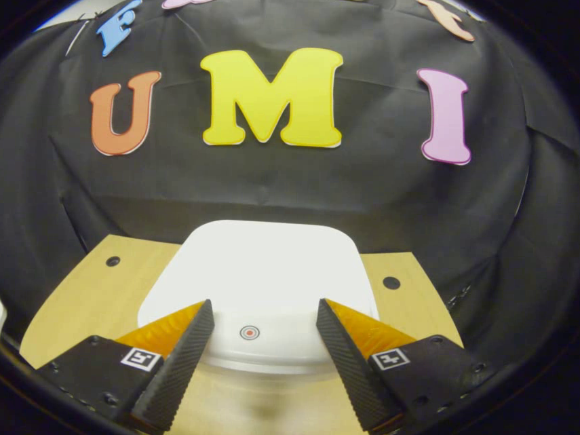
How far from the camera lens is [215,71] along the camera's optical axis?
1.322 ft

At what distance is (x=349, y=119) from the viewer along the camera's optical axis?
45.3 cm

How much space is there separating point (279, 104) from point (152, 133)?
0.343 meters

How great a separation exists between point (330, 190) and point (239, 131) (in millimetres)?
270

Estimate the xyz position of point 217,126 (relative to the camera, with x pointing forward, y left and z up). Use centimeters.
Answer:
(47.4, 16.6, 25.1)

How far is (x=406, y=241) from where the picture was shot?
0.614m

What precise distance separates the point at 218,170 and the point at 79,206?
0.657m

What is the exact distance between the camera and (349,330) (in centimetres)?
10.8

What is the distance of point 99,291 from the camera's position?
0.391 meters

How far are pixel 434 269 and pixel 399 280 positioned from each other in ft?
0.901

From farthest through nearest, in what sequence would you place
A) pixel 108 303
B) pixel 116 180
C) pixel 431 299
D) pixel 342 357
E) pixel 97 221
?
pixel 97 221 → pixel 116 180 → pixel 431 299 → pixel 108 303 → pixel 342 357

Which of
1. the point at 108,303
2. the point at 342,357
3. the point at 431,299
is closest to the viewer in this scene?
the point at 342,357

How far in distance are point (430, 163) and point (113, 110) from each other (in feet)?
2.958

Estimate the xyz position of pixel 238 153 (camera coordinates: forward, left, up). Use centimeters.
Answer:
(50.5, 11.9, 17.8)

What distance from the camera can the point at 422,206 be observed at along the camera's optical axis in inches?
21.54

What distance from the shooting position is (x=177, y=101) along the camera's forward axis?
1.441 ft

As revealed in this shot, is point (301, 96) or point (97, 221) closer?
point (301, 96)

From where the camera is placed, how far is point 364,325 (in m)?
0.111

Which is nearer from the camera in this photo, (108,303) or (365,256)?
(108,303)

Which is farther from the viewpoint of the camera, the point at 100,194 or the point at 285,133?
the point at 100,194

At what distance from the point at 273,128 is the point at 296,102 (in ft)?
0.295

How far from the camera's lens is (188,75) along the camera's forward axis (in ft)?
1.334

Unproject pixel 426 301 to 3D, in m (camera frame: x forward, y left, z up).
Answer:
(0.449, -0.356, -0.230)
